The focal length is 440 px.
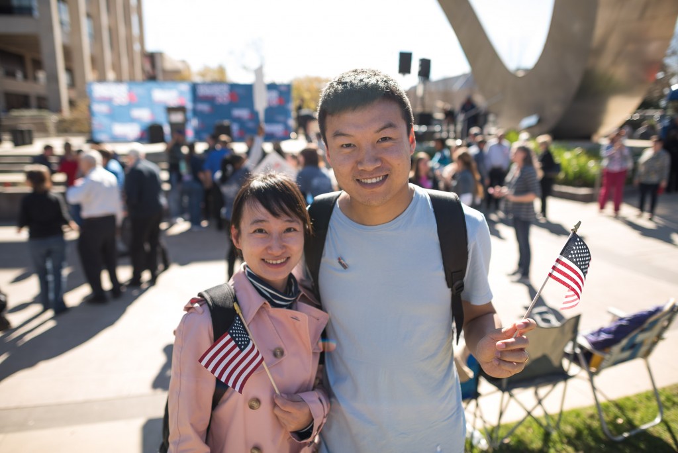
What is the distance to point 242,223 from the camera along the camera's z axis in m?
1.75

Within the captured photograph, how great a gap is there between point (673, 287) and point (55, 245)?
8.48 m

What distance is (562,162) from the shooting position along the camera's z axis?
13.1 m

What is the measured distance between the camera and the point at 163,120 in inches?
754

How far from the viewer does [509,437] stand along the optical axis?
3.21 meters

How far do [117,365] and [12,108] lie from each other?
41.5 m

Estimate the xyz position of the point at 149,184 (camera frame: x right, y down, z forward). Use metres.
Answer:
(-2.78, -0.62, 6.45)

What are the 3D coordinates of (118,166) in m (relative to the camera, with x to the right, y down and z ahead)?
(-3.78, -1.03, 7.53)

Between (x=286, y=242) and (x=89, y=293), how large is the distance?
20.1 feet

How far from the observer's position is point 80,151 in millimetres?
8641

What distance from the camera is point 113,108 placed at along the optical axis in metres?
18.5

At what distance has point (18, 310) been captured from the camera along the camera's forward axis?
19.2ft

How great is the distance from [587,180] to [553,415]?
10850 mm

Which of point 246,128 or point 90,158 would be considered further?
point 246,128

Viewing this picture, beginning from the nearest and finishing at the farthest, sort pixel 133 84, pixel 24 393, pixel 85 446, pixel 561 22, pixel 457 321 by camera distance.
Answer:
pixel 457 321
pixel 85 446
pixel 24 393
pixel 561 22
pixel 133 84

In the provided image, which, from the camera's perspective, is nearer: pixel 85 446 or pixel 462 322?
pixel 462 322

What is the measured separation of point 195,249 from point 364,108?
26.0 feet

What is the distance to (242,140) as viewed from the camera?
20.7 metres

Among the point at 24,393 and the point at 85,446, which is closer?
the point at 85,446

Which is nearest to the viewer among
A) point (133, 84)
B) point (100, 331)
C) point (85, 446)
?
point (85, 446)

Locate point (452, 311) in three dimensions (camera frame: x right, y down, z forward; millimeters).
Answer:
(427, 320, 1646)

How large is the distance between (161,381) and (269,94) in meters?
17.2

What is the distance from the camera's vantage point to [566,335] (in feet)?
10.5
